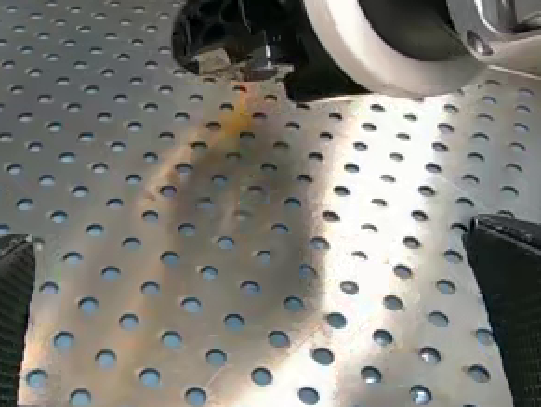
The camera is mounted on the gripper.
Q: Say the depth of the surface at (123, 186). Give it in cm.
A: approx. 27.7 centimeters
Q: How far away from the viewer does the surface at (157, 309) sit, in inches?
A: approx. 9.3 inches
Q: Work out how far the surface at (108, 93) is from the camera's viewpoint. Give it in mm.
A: approx. 319 millimeters
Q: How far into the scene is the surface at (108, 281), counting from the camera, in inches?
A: approx. 9.6 inches
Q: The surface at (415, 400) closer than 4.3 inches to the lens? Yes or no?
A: no
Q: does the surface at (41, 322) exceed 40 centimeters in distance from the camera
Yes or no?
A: no
